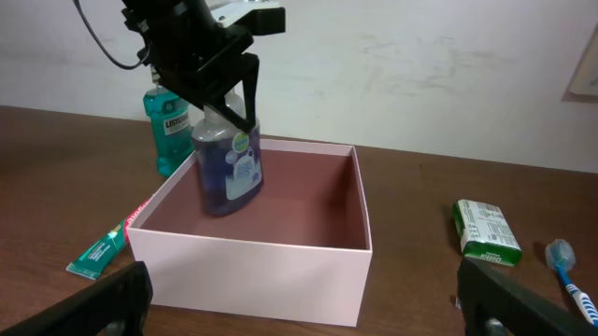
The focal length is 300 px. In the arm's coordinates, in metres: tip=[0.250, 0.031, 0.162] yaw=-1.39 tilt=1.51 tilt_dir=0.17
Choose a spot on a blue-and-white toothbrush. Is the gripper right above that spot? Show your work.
Blue-and-white toothbrush: pixel (559, 250)
Going straight down, the gripper lands: below the picture
Error right in the picture ≈ 0.301 m
Error up in the picture ≈ 0.187 m
Picture right, in the arm's axes = (cos(yaw), sin(yaw)) = (cos(-1.39), sin(-1.39)) = (0.180, -0.984)
Picture up, in the arm's axes = (-sin(yaw), cos(yaw)) = (0.984, 0.180)
Move = error right · picture right + error up · picture up = 0.301 · (0.180, -0.984) + 0.187 · (0.984, 0.180) = (0.238, -0.263) m
Goal = tip + move = (0.250, 0.031) + (0.238, -0.263) = (0.488, -0.232) m
Length of the move = √(0.238² + (-0.263)²) = 0.355 m
Lined up (within 0.02 m)? 0.355 ≥ 0.02, so no
